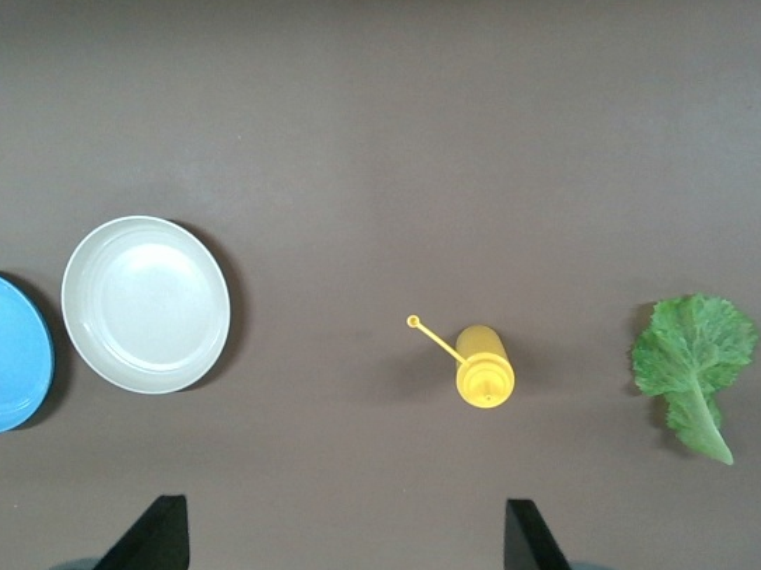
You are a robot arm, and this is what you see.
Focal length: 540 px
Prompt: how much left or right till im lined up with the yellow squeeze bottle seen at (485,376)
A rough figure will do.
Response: Right 0.09 m.

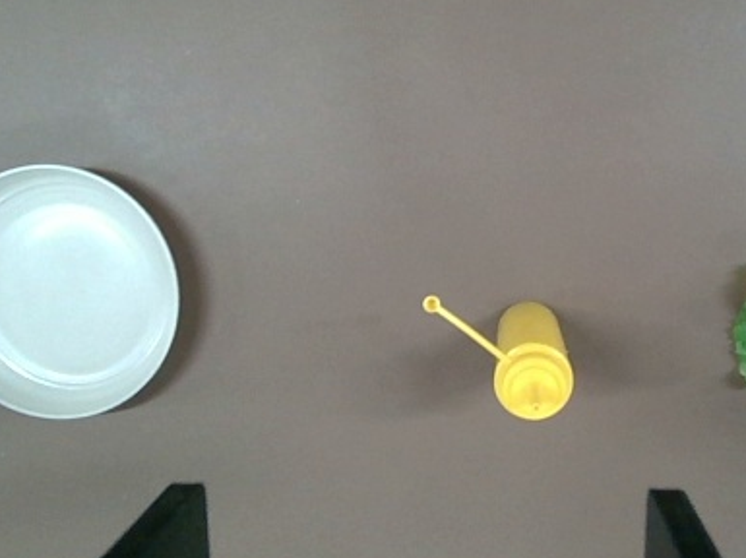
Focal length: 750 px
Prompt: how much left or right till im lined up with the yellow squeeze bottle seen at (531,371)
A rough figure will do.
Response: Right 0.04 m.

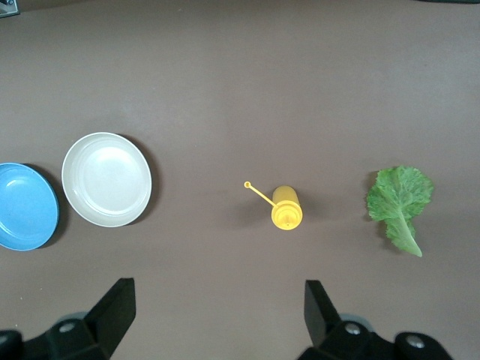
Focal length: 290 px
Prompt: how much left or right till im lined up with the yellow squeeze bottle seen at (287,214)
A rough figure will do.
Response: Right 0.08 m.

